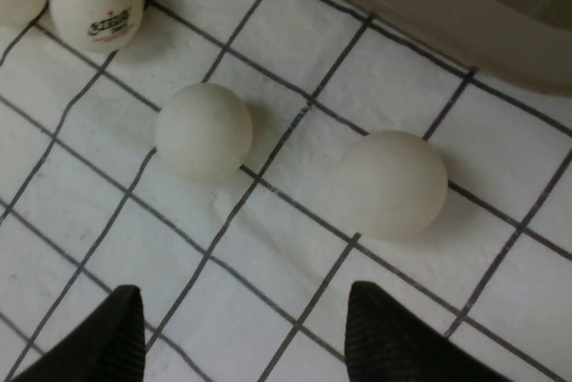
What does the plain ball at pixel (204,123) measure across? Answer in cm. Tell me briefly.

About 4 cm, judging by the image.

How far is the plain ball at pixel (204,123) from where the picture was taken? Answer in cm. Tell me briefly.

It's 19 cm away.

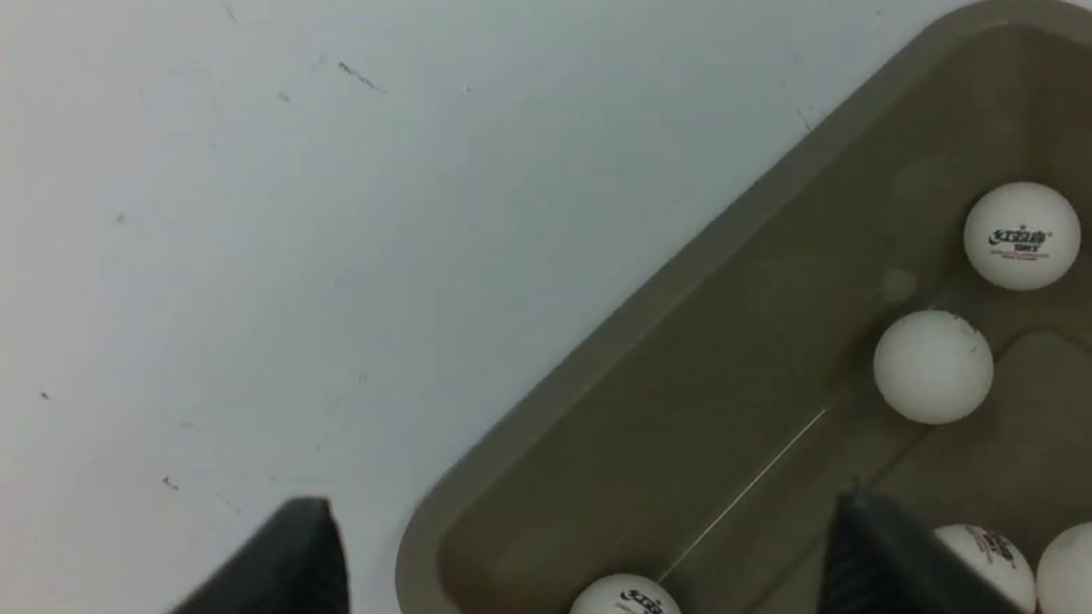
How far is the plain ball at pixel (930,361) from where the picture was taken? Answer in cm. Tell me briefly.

It's 43 cm away.

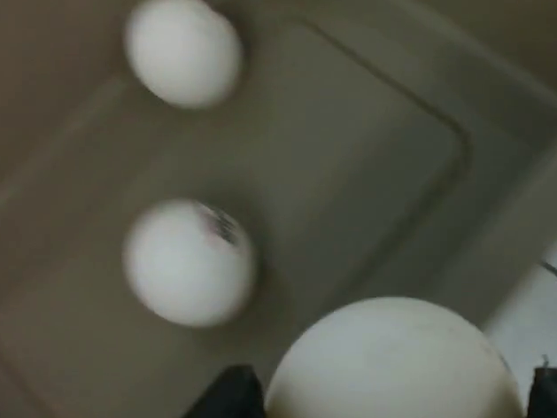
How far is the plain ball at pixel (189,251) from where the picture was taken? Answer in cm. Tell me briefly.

It's 25 cm away.

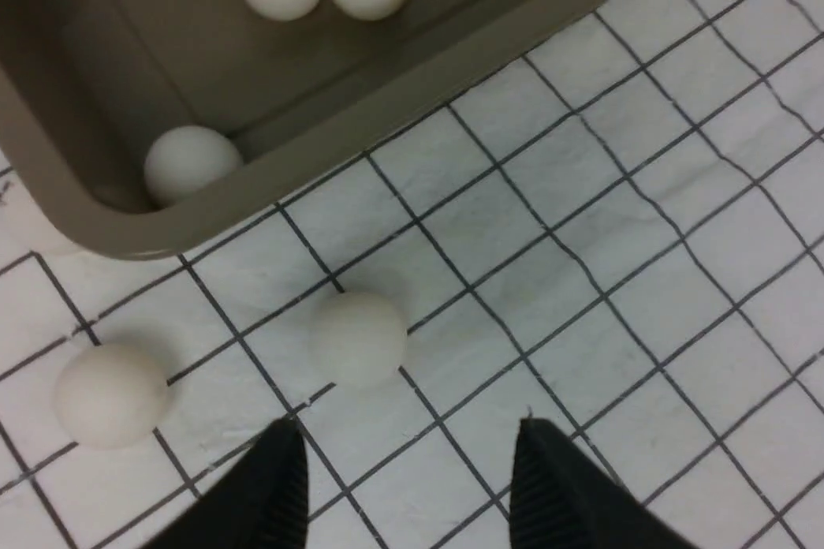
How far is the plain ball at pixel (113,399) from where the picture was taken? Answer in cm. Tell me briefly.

It's 26 cm away.

